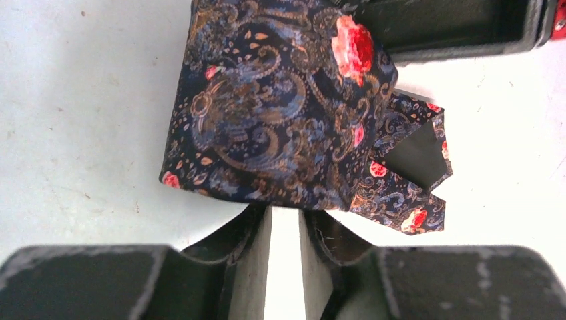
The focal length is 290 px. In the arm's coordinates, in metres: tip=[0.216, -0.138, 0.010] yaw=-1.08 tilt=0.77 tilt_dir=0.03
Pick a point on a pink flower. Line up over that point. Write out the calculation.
Pink flower: at (352, 43)
Going straight down, the gripper lands at: (275, 191)
Offset right in the picture ≈ 0.004 m
Offset up in the picture ≈ 0.066 m
Picture right, in the arm's axes = (cos(yaw), sin(yaw)) = (cos(-1.08), sin(-1.08)) = (0.471, -0.882)
Picture up, in the arm's axes = (-sin(yaw), cos(yaw)) = (0.882, 0.471)
Move = offset right × picture right + offset up × picture up = 0.004 × (0.471, -0.882) + 0.066 × (0.882, 0.471) = (0.060, 0.028) m
Goal = tip + move = (0.216, -0.138) + (0.060, 0.028) = (0.276, -0.110) m
Length of the move = √(0.060² + 0.028²) = 0.066 m
Lined up already (within 0.02 m)? 0.066 ≥ 0.02, so no
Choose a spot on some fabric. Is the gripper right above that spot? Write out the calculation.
Fabric: at (288, 79)
Going straight down, the gripper lands at: (275, 191)
Offset right in the picture ≈ -0.021 m (measured parallel to the ground, though from here the point appears right of the landing spot)
Offset up in the picture ≈ 0.054 m
Picture right, in the arm's axes = (cos(yaw), sin(yaw)) = (cos(-1.08), sin(-1.08)) = (0.471, -0.882)
Picture up, in the arm's axes = (-sin(yaw), cos(yaw)) = (0.882, 0.471)
Move = offset right × picture right + offset up × picture up = -0.021 × (0.471, -0.882) + 0.054 × (0.882, 0.471) = (0.038, 0.044) m
Goal = tip + move = (0.216, -0.138) + (0.038, 0.044) = (0.254, -0.094) m
Length of the move = √(0.038² + 0.044²) = 0.058 m
Lined up (within 0.02 m)? 0.058 ≥ 0.02, so no
